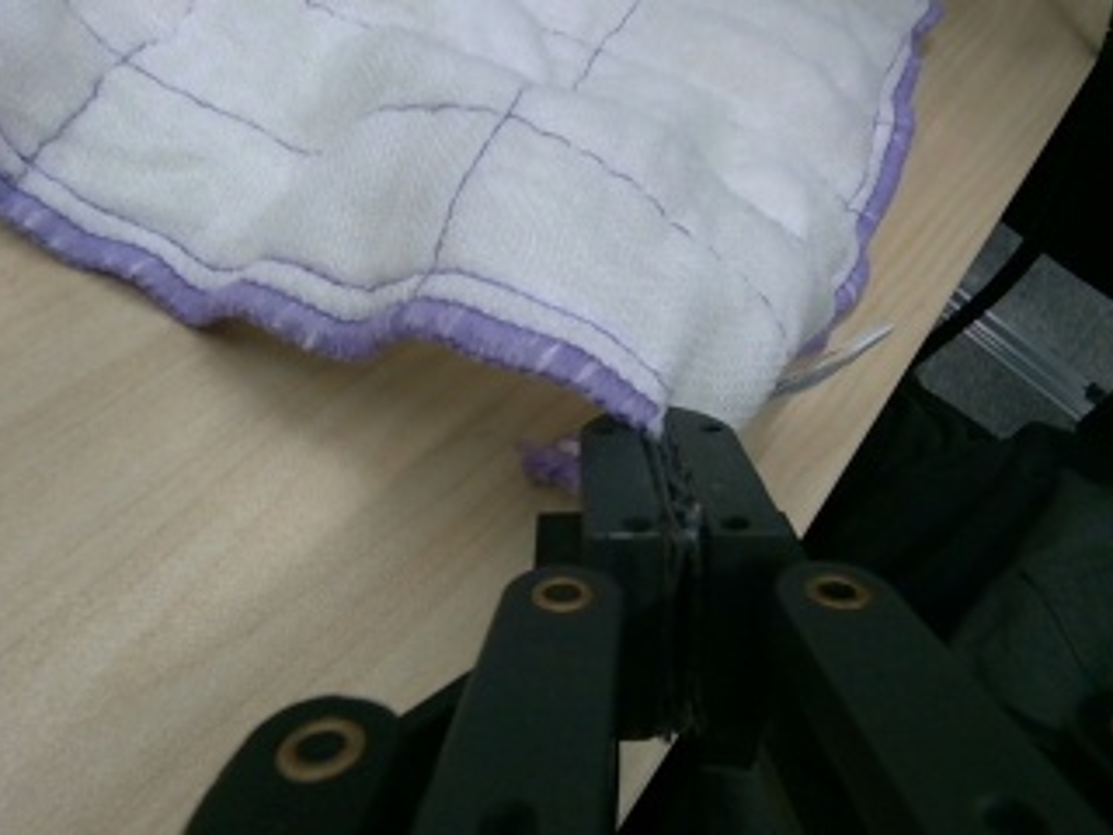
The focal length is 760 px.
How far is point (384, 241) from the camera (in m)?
0.10
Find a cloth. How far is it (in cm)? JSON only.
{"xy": [561, 186], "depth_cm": 10.8}
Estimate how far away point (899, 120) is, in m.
0.22
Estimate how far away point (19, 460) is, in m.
0.11
